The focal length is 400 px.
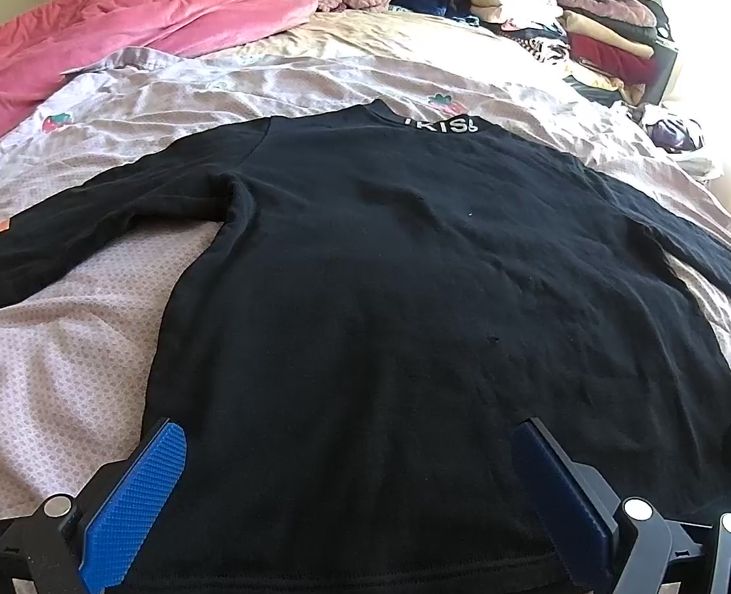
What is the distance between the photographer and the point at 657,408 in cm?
20.7

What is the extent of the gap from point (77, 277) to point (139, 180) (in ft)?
0.374

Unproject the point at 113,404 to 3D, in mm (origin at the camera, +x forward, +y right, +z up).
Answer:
(168, -127, -53)

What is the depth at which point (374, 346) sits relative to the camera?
21.2cm

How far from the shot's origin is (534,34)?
1.321m

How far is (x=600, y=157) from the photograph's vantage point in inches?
18.84

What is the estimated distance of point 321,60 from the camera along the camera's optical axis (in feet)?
1.871

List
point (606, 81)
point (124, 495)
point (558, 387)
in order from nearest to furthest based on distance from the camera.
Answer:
point (124, 495)
point (558, 387)
point (606, 81)

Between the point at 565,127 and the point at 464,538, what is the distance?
59.6 cm

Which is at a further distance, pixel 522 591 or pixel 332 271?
pixel 332 271

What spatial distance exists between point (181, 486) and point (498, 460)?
0.150m

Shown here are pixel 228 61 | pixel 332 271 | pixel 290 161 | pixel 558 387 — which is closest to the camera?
pixel 558 387

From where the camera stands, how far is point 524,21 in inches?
52.06

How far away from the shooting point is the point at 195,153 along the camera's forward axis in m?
0.326

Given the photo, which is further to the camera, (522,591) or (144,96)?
(144,96)

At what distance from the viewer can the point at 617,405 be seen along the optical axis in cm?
20.5

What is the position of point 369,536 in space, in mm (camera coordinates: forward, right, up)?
(153, 3, -104)

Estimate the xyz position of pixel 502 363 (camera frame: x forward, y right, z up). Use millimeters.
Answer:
(216, 78, -37)

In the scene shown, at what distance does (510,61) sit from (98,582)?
1.251m

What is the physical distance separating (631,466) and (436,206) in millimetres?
238

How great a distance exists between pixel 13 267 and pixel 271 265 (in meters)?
0.215

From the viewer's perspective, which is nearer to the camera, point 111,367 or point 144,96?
point 111,367

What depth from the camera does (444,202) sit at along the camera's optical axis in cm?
32.4
